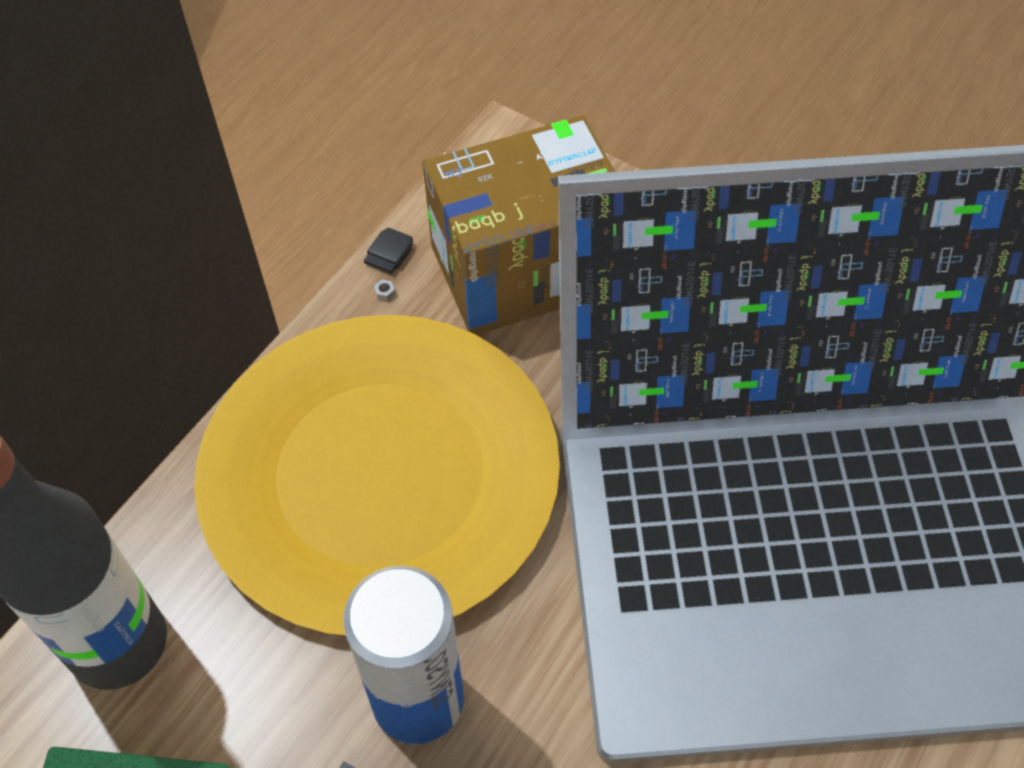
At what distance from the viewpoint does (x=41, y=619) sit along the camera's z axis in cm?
62.3

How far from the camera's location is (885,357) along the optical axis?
762 millimetres

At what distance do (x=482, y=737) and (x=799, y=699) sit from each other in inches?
7.11

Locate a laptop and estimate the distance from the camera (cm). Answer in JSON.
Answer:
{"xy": [796, 449], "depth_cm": 78.1}

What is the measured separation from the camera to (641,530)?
0.752 meters

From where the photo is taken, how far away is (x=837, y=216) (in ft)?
2.278

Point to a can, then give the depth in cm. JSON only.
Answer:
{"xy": [406, 652], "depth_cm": 58.6}

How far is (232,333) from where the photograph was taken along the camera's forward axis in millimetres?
1498

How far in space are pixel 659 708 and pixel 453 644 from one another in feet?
0.476

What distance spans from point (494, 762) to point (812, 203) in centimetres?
36.0

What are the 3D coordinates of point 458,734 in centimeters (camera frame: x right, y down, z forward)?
(-3.0, 19.9, 69.9)

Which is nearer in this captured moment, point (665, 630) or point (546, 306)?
point (665, 630)

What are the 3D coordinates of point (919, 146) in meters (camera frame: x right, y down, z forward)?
(0.697, -0.407, 2.105)

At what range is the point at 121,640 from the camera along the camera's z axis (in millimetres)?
675

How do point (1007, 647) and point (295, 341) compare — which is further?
point (295, 341)

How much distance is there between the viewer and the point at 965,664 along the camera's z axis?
70.5cm

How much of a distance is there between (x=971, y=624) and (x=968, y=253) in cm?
21.6

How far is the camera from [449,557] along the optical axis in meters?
0.749

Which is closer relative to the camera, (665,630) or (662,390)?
(665,630)
